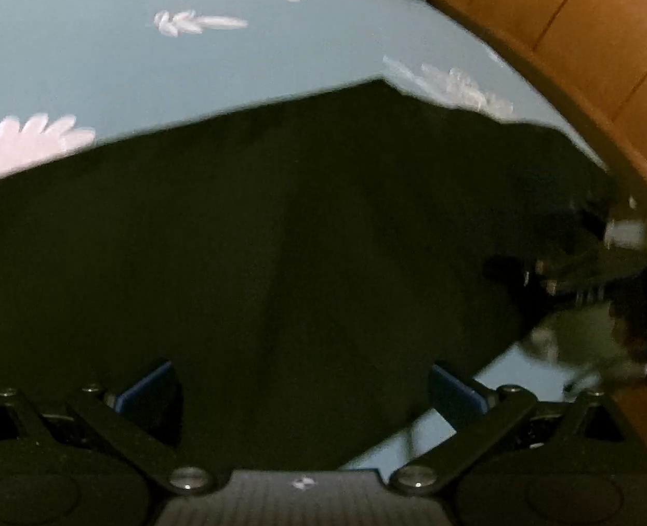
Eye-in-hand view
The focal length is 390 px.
The distance between the lens and the spot at (164, 366) is 120 millimetres.
As for the spot at (230, 307) and the spot at (282, 246), the farther away is the spot at (282, 246).
The depth of the spot at (293, 321) is 191 millimetres.
The spot at (130, 224) lies at roughly 189 millimetres from the camera.
distance from the spot at (282, 246) to the spot at (293, 321) is roughly 47 millimetres
The z-distance from the camera to the spot at (288, 37) is 420 millimetres.
